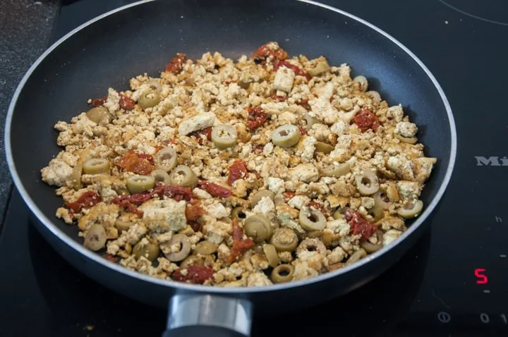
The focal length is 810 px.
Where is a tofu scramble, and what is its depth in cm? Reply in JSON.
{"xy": [238, 171], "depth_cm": 52.6}
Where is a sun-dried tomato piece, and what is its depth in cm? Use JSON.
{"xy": [238, 243], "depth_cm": 48.1}
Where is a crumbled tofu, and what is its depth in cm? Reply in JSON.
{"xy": [164, 215], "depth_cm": 48.2}
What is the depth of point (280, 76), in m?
0.589
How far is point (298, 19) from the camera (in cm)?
62.2
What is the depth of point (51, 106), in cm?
55.0
